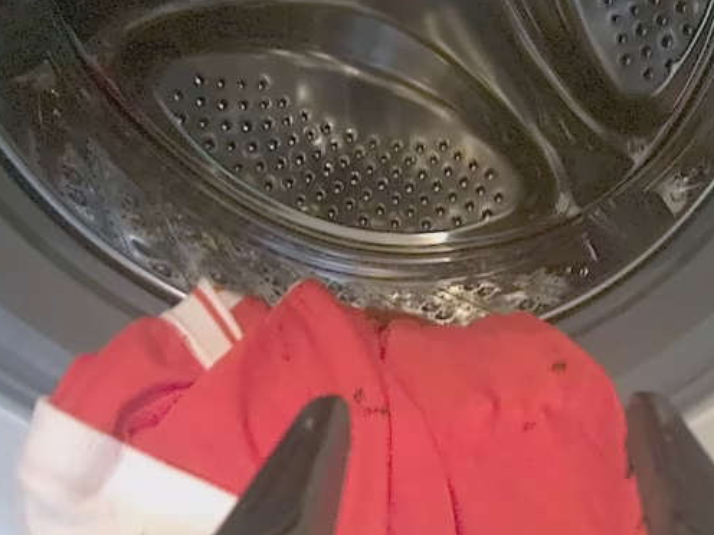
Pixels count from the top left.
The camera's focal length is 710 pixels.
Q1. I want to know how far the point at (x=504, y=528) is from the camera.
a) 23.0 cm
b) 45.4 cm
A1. a) 23.0 cm

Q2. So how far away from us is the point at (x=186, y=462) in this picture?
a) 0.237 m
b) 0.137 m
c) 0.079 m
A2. a) 0.237 m

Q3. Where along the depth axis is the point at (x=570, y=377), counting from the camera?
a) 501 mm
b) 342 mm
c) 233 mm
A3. c) 233 mm

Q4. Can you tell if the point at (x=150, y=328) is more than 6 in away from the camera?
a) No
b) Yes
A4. b) Yes

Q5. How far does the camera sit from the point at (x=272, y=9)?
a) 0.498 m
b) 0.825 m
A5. a) 0.498 m

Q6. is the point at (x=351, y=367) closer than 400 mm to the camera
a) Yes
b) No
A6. a) Yes

